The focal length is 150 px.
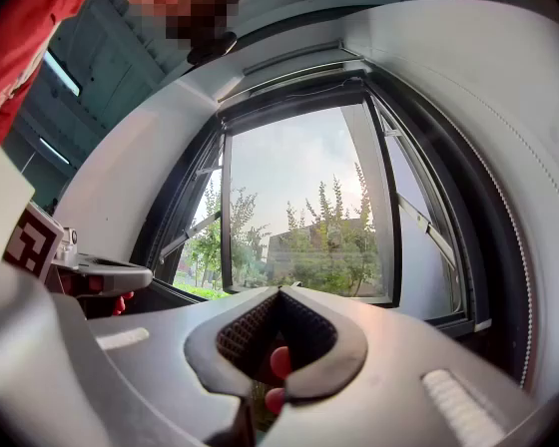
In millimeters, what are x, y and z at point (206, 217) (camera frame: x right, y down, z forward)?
(-302, -24, 591)

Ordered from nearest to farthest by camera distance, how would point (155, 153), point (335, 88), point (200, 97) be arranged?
point (155, 153) < point (335, 88) < point (200, 97)

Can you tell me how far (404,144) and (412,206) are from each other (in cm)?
16.7

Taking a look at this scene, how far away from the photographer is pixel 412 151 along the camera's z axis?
270 mm

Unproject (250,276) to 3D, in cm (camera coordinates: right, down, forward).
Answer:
(-12.7, 23.4, 64.3)

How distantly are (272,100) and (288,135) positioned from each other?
0.172 m

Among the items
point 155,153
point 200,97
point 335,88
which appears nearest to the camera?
point 155,153

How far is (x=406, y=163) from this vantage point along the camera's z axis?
33.7 cm

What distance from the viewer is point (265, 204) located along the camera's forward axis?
24.57 inches

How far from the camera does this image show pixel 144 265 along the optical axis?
1.091ft

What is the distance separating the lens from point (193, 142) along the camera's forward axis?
518 mm

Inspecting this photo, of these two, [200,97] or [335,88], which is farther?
[200,97]

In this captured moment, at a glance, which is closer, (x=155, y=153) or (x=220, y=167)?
(x=155, y=153)

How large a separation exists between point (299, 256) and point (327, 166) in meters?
0.361

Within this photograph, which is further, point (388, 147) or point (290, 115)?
point (290, 115)

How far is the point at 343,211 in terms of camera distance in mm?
518

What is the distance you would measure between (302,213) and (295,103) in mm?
462

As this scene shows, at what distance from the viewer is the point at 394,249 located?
40.3 cm

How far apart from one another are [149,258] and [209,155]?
1.559 ft

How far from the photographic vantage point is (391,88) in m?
0.287

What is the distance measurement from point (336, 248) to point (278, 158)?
43.1 cm

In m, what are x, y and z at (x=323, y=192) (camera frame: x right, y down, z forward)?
(0.164, -0.115, 0.542)

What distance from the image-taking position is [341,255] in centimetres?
51.8
